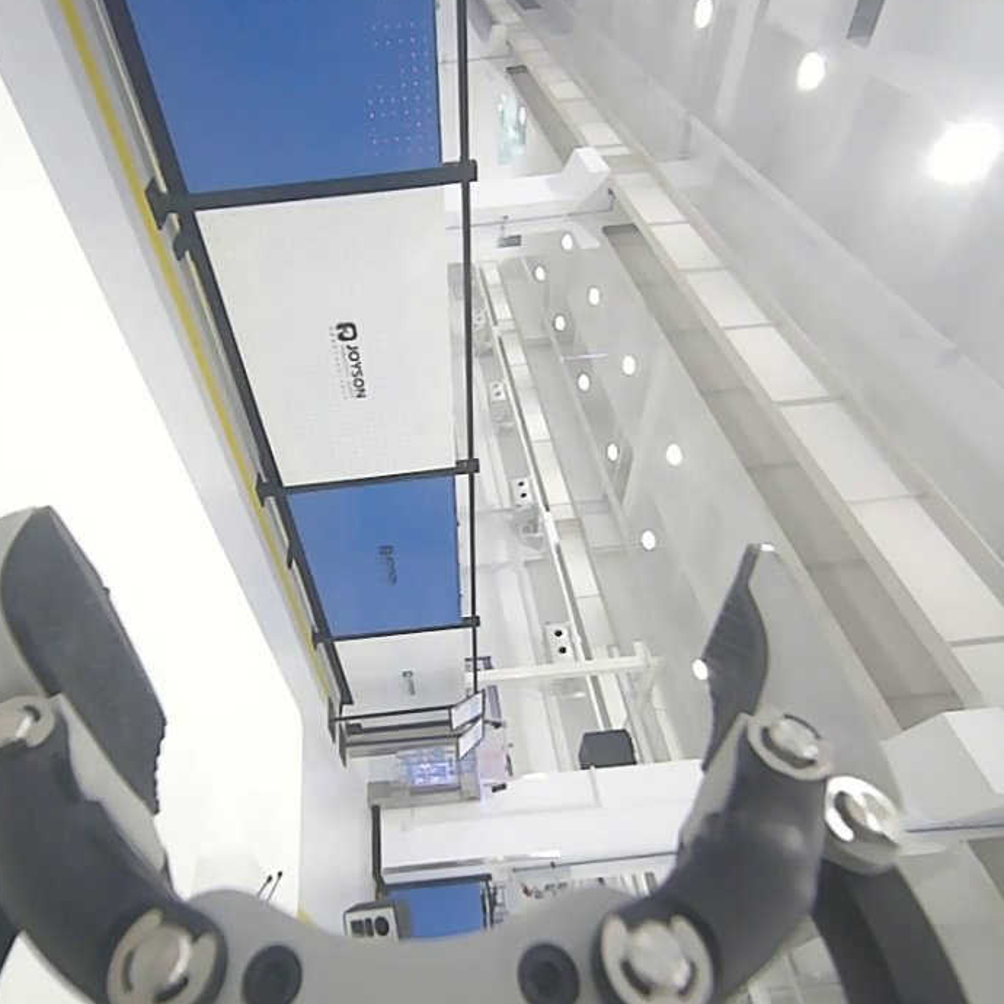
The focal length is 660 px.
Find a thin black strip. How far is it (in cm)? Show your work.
Pixel: (463, 168)
Opposite edges: (166, 206), (478, 169)
Size in the image = √((478 - 166)² + (206 - 169)²) = 314 px
True size ≈ 99.5 cm
Distance = focal length × true size / size in the image = 660 × 99.5 / 314 = 209.1 cm
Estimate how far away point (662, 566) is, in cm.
535.9
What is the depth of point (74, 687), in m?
0.091
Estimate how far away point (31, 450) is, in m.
0.375
